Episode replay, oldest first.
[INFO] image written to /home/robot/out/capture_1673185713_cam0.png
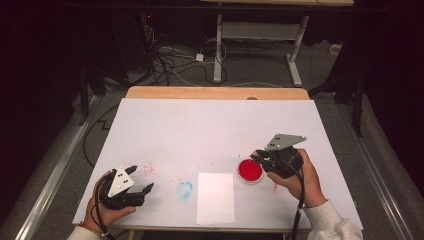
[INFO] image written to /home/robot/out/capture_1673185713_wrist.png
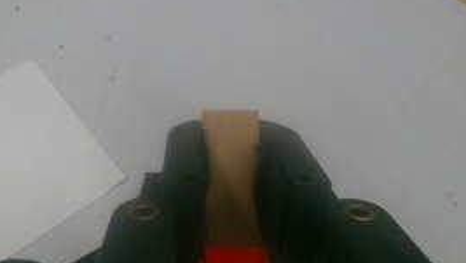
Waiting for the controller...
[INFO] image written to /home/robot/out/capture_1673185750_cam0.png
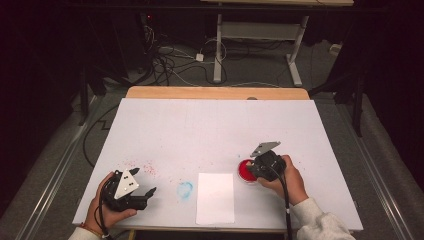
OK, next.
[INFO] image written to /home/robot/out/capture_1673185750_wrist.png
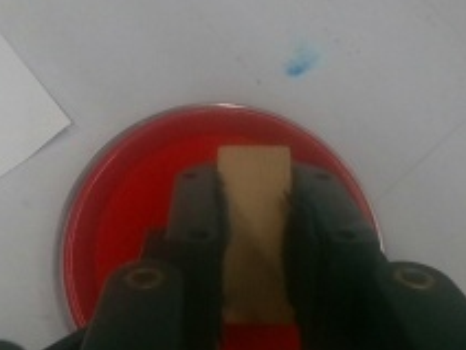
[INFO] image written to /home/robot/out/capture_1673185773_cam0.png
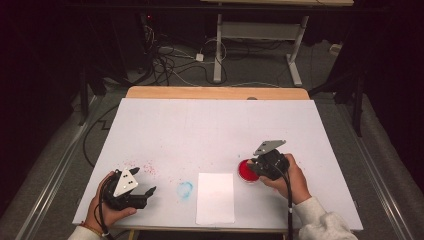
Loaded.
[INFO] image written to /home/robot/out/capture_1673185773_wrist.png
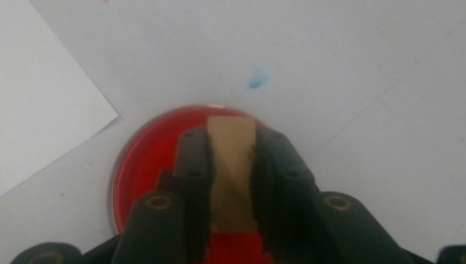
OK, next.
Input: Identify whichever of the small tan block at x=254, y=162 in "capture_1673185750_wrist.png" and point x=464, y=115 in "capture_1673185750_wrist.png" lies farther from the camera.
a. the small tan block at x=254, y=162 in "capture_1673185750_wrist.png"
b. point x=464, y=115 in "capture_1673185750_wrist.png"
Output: b. point x=464, y=115 in "capture_1673185750_wrist.png"
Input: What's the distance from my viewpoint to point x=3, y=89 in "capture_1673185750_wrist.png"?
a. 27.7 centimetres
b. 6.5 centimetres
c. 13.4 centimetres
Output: c. 13.4 centimetres
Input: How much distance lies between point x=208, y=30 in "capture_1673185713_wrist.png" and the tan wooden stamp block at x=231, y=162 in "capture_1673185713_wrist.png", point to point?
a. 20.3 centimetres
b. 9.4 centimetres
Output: a. 20.3 centimetres
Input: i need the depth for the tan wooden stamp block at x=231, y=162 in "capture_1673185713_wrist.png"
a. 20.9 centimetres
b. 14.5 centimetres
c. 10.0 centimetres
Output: c. 10.0 centimetres
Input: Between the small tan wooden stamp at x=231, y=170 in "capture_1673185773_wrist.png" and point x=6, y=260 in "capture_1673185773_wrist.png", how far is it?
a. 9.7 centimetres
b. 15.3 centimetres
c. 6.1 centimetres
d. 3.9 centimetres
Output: a. 9.7 centimetres
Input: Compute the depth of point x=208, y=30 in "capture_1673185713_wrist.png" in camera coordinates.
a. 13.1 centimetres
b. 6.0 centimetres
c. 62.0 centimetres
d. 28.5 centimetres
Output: d. 28.5 centimetres
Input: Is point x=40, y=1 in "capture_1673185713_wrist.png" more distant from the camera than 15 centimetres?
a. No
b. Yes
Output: b. Yes
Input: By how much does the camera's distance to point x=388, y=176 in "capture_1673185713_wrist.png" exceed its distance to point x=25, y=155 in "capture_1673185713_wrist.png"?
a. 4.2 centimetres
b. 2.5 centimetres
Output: a. 4.2 centimetres
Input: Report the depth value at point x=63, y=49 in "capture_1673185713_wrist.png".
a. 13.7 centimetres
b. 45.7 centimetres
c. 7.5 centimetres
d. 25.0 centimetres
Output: d. 25.0 centimetres
